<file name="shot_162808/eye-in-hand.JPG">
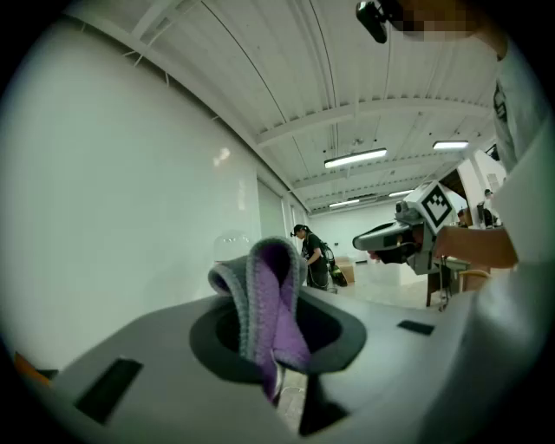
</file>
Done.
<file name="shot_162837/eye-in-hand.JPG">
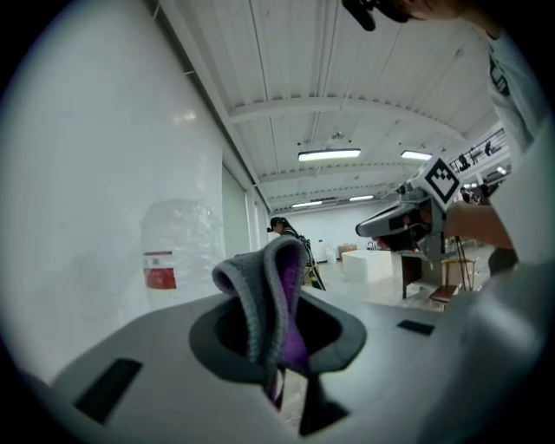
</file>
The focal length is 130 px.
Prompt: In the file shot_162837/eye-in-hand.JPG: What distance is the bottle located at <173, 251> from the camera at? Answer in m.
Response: Somewhere near 0.28 meters.

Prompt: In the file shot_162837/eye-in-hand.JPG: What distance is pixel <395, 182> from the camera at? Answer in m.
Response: 3.89 meters, roughly.

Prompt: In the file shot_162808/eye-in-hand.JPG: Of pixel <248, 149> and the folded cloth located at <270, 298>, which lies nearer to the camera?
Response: The folded cloth located at <270, 298> is closest.

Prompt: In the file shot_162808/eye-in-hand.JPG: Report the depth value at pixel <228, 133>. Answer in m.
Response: Roughly 1.50 meters from the viewpoint.

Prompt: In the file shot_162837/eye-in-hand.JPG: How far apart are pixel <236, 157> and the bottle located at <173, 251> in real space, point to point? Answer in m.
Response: About 2.17 meters, straight-line.

